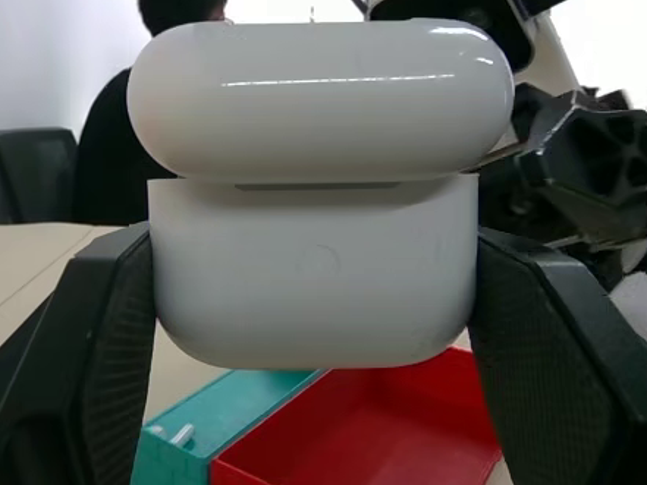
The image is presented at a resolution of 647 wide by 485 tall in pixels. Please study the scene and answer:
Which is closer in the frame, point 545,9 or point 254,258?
point 254,258

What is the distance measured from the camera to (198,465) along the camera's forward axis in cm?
22.0

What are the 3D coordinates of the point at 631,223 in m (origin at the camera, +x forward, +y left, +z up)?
(0.145, -0.073, 0.005)

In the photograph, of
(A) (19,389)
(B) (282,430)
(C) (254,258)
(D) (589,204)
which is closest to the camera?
(A) (19,389)

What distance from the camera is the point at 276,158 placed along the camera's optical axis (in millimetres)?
77

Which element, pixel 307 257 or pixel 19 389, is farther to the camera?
pixel 307 257

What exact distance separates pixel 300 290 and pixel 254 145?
0.02m

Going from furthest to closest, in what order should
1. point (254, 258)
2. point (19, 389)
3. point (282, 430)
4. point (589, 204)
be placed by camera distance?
point (282, 430), point (589, 204), point (254, 258), point (19, 389)

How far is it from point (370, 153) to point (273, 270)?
0.02 meters

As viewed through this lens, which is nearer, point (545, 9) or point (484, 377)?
point (484, 377)

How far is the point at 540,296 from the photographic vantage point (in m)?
0.07

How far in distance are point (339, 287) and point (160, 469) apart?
183mm

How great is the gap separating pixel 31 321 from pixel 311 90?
4.6 centimetres

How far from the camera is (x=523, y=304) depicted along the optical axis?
0.261ft

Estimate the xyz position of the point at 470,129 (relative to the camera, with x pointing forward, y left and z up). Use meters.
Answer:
(0.078, -0.019, 0.015)

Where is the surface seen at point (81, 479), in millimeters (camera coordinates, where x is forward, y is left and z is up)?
(62, 27, -26)

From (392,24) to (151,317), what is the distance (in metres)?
0.06

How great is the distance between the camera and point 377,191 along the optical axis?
87mm

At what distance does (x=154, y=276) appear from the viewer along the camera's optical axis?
89 mm

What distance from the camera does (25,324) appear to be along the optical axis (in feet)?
0.23

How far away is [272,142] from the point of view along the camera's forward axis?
7.6cm

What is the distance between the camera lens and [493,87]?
0.257ft

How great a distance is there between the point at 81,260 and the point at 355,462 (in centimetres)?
23.1
